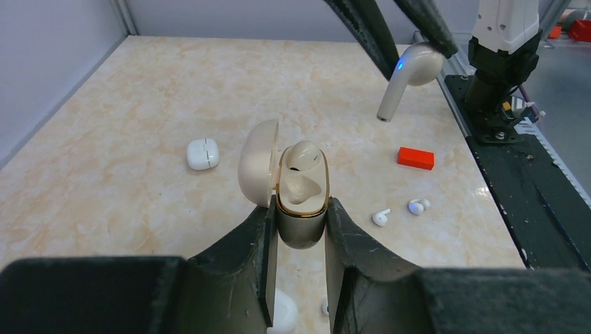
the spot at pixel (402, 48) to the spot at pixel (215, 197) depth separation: 30 cm
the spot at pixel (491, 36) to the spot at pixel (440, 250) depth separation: 6 cm
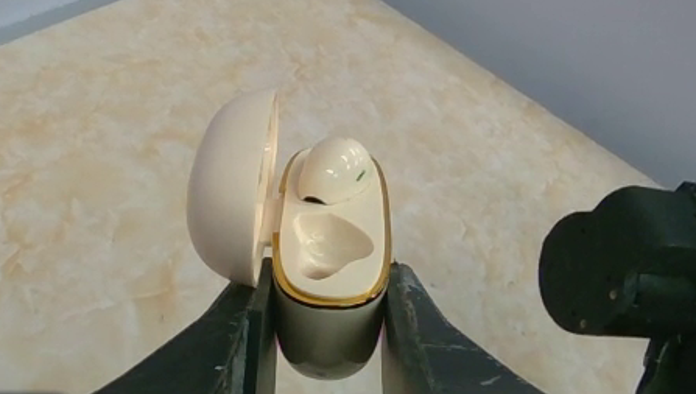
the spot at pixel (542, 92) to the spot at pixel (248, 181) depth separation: 77 cm
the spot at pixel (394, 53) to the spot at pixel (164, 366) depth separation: 70 cm
